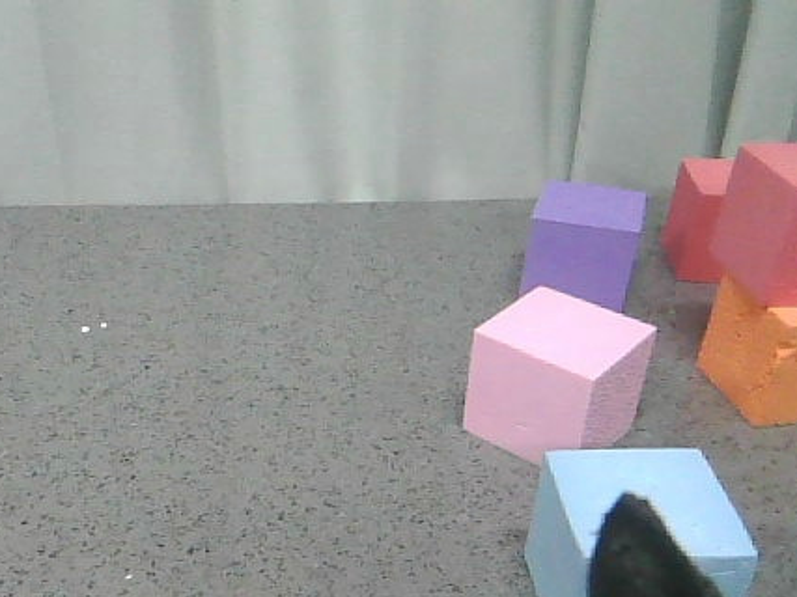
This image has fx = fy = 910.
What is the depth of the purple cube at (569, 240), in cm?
50.6
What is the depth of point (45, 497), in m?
0.43
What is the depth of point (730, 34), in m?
0.64
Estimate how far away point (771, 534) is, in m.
0.41
